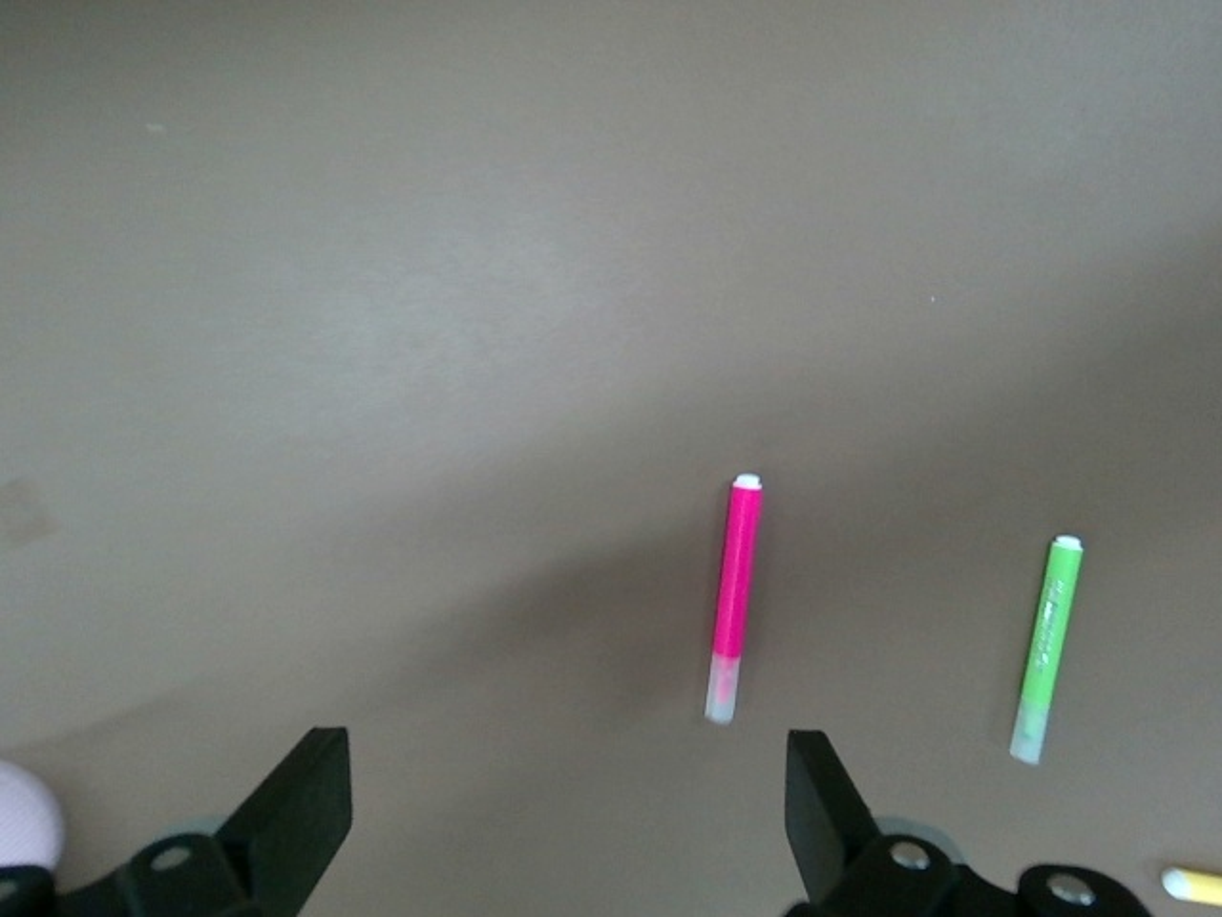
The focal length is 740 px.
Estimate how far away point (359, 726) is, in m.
0.381
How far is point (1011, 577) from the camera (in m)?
0.421
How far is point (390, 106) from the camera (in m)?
0.347
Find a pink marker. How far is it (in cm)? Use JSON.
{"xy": [749, 491], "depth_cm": 38.4}
